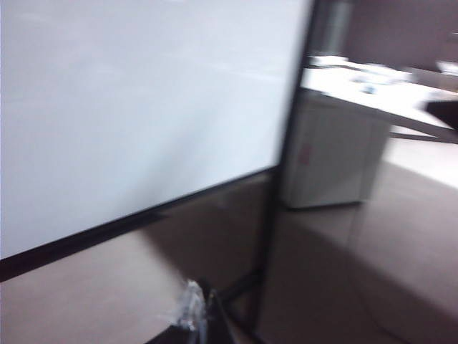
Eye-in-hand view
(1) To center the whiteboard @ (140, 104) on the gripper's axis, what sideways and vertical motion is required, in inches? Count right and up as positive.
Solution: -5.1, -2.4
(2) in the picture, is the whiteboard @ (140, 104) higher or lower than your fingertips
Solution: higher
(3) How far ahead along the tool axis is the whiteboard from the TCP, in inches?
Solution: 15.3
